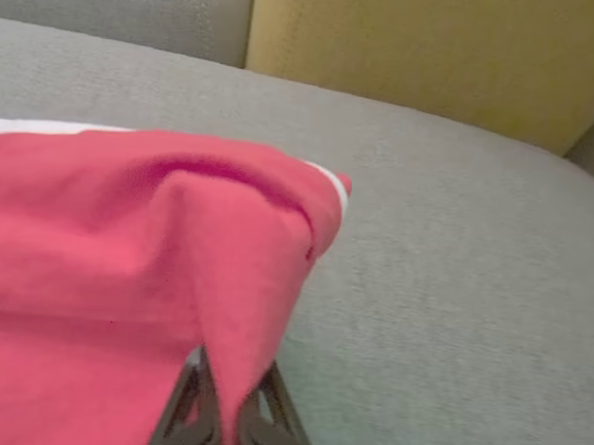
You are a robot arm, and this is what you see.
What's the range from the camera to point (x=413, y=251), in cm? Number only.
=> 28.7
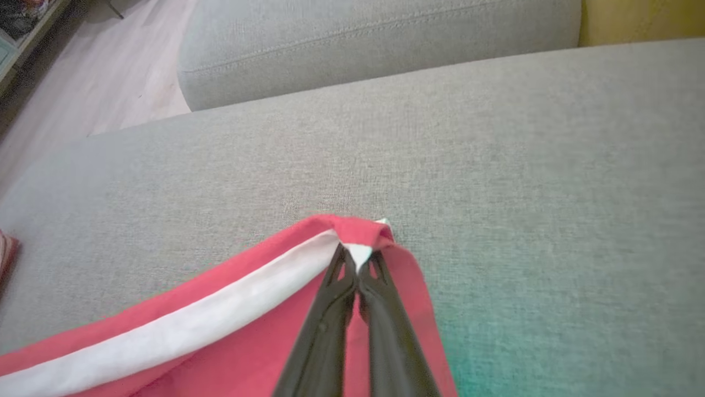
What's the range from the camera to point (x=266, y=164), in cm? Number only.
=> 21.2
